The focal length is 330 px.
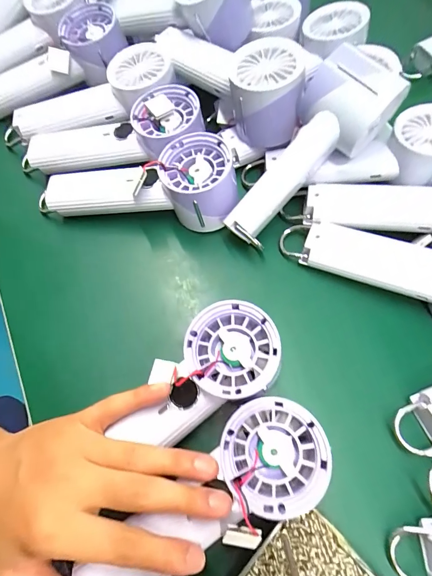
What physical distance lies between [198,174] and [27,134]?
0.634 ft

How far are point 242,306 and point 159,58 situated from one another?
25.7 cm

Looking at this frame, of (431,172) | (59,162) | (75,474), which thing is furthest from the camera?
(59,162)

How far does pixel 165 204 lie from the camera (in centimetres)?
29.3

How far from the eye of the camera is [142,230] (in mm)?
318

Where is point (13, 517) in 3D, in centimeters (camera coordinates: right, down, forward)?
(-11.1, 12.6, 18.0)

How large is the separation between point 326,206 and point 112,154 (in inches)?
8.09

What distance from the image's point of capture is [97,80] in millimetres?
344

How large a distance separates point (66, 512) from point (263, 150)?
1.048ft

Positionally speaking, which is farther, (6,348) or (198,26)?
(6,348)

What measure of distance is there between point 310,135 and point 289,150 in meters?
0.019

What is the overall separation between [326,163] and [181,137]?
0.132m

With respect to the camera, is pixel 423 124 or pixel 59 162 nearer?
pixel 423 124

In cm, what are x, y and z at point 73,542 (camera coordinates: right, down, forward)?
(-7.6, 13.6, 17.5)

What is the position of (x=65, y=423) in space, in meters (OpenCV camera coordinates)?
(-0.101, 0.091, 0.221)

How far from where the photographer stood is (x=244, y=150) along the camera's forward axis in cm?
32.0

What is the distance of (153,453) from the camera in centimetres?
20.6

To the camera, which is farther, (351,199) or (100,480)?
(351,199)

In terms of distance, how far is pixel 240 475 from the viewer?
0.195 metres

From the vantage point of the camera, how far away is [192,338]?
0.223 m

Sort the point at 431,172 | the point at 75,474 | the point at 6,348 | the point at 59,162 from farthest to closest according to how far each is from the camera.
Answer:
the point at 6,348
the point at 59,162
the point at 431,172
the point at 75,474

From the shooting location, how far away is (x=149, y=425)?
0.222 meters

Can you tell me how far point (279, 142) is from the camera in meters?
0.318
